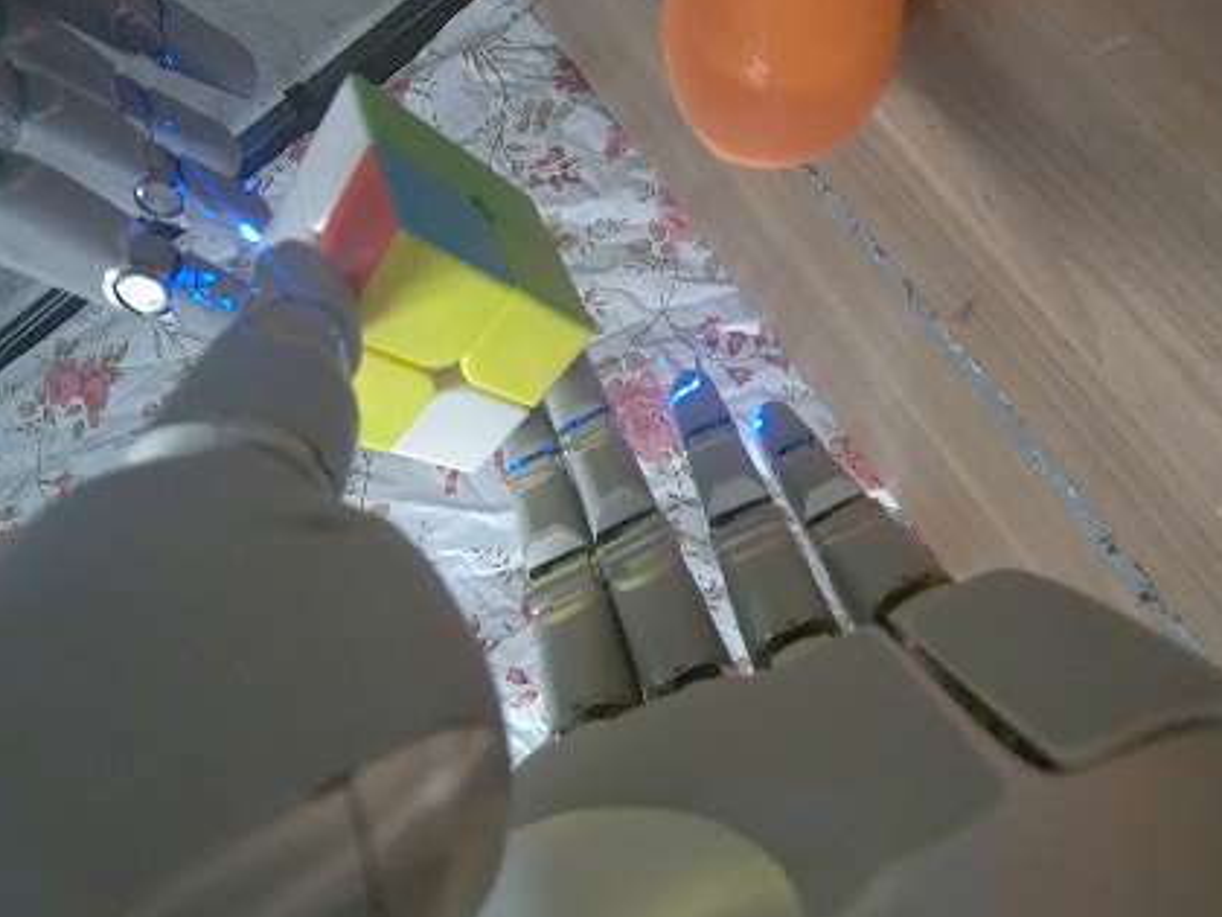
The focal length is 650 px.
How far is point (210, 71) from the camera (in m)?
0.179
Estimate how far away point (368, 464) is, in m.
0.641
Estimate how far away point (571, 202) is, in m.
0.656
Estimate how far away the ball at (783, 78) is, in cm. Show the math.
Actual size ≈ 6.5 cm
Endpoints: (670, 78), (888, 78)
Size in pixels = 888 − 670 = 218 px
Distance = focal length × actual size / size in pixels = 650 × 6.5 / 218 = 19.4 cm
